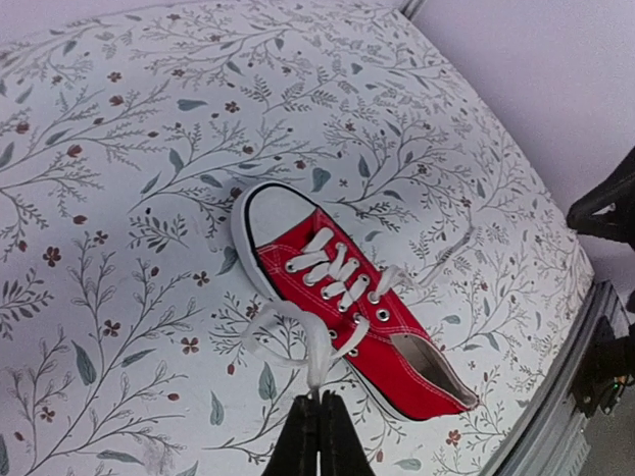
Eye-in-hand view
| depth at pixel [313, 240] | 27 centimeters. |
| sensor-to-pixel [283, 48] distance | 43 centimeters. |
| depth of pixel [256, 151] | 34 centimeters. |
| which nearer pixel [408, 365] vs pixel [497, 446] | Pixel [408, 365]. |
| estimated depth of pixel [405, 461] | 26 centimeters. |
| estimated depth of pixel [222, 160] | 32 centimeters. |
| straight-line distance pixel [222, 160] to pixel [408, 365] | 24 centimeters. |
